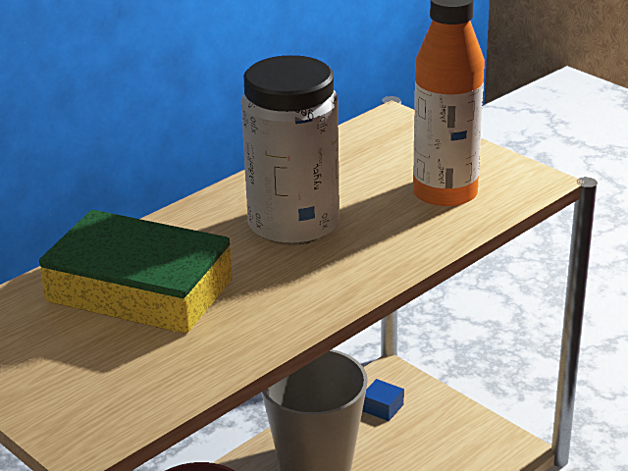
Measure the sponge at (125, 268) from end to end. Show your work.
True span ≈ 11.8 cm
Edge pixels: (46, 252), (222, 288)
Apparent span = sqrt((222 - 46)^2 + (288 - 252)^2) = 180 px
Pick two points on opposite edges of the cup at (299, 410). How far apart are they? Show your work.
True span ≈ 7.7 cm
Edge pixels: (266, 410), (361, 410)
Apparent span = 361 - 266 = 95 px
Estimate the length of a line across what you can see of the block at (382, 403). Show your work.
True span ≈ 3.1 cm
Edge pixels: (378, 416), (390, 384)
Apparent span = sqrt((390 - 378)^2 + (416 - 384)^2) = 34 px
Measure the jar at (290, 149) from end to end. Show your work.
True span ≈ 13.1 cm
Edge pixels: (289, 55), (291, 244)
Apparent span = sqrt((291 - 289)^2 + (244 - 55)^2) = 189 px
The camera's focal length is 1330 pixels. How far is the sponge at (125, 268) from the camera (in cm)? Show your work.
Depth = focal length * true span / apparent span = 1330 * 11.8 / 180 = 87.2 cm
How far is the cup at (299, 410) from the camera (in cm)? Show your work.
Depth = focal length * true span / apparent span = 1330 * 7.7 / 95 = 107.8 cm
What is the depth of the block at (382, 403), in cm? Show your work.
Depth = focal length * true span / apparent span = 1330 * 3.1 / 34 = 121.3 cm
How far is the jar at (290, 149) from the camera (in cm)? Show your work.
Depth = focal length * true span / apparent span = 1330 * 13.1 / 189 = 92.2 cm
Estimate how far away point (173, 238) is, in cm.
88.8
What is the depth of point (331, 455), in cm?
109.2
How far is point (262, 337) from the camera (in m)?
0.850
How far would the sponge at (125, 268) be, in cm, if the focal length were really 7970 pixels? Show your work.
Depth = focal length * true span / apparent span = 7970 * 11.8 / 180 = 522.5 cm
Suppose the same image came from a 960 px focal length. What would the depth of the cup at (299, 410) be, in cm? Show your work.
Depth = focal length * true span / apparent span = 960 * 7.7 / 95 = 77.8 cm
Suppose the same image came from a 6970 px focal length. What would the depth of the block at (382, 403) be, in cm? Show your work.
Depth = focal length * true span / apparent span = 6970 * 3.1 / 34 = 635.5 cm
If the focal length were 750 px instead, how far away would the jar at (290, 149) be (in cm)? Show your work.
Depth = focal length * true span / apparent span = 750 * 13.1 / 189 = 52.0 cm
